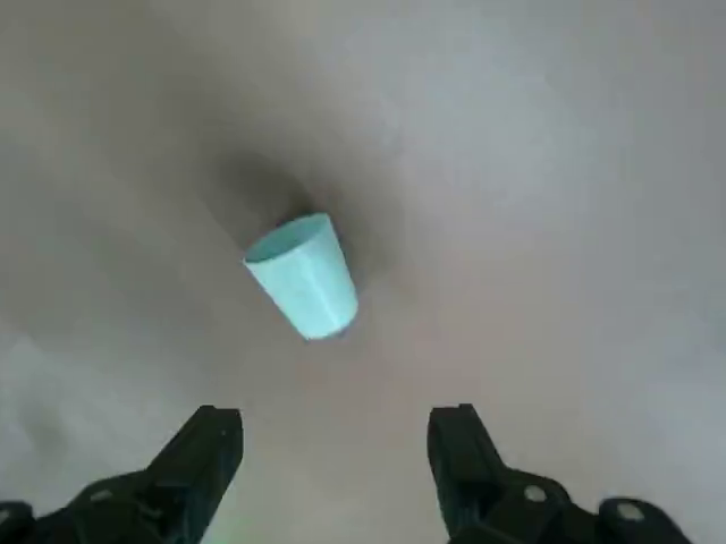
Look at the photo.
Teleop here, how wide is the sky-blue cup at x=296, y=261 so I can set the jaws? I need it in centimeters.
~6.2 cm

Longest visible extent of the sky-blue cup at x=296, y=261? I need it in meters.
~0.101 m

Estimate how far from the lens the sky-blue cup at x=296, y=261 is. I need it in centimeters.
~31.8 cm

